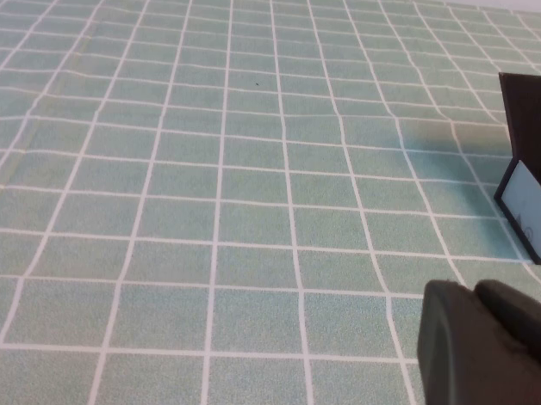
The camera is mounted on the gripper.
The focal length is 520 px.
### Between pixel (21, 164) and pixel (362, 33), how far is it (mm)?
410 mm.

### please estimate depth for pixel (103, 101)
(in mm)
430 mm.

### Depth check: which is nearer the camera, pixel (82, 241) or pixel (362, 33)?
Pixel (82, 241).

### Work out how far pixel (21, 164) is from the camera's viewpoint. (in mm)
354 mm.

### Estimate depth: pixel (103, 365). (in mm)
242 mm.

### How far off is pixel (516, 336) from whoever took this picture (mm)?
87 mm.

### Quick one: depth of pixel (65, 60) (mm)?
480 mm.

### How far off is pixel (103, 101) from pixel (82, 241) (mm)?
167 mm.

